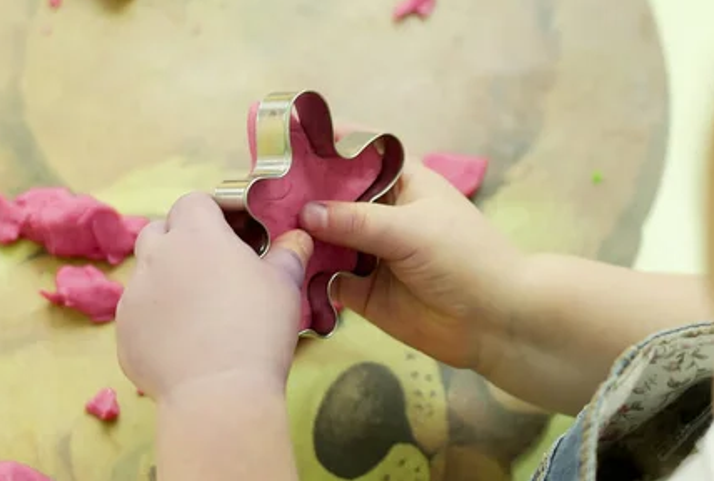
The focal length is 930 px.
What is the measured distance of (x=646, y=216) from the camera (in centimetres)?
58

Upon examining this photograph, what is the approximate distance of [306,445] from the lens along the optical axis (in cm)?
51

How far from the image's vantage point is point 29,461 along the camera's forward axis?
50cm

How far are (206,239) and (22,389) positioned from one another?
19 cm

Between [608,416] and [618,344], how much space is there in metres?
0.08

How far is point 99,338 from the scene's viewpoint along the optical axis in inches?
21.0

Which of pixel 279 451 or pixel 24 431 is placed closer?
pixel 279 451

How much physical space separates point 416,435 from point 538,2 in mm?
316

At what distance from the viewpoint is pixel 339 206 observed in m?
0.45

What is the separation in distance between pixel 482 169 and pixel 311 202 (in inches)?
6.7

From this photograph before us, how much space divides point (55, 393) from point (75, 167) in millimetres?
141

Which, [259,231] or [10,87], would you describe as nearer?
[259,231]

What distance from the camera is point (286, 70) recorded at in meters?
0.61

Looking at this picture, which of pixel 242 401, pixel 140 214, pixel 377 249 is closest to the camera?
pixel 242 401

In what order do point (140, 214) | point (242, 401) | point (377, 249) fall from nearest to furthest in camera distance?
point (242, 401), point (377, 249), point (140, 214)

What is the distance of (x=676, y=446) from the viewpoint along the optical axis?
1.43 feet

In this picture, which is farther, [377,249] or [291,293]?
[377,249]

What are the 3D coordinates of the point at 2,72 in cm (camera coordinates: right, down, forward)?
(-22, -11, 60)

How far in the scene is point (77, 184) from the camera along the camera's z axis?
573 millimetres

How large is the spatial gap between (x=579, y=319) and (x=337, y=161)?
153mm

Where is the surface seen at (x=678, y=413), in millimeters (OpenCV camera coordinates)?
(155, 83, 440)

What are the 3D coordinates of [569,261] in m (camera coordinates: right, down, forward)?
(0.12, 0.01, 0.51)

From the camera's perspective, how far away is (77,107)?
0.59 meters
